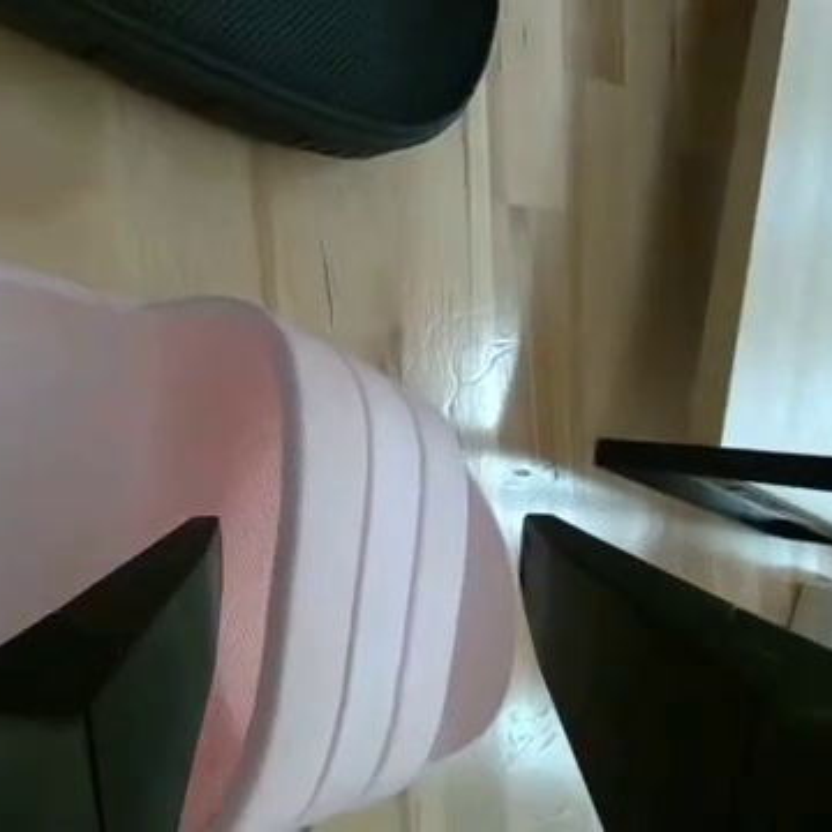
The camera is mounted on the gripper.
The strap at [354, 532] — how far ahead of the fingertips along the approach axis? A rough figure will do.

Roughly 2 cm.

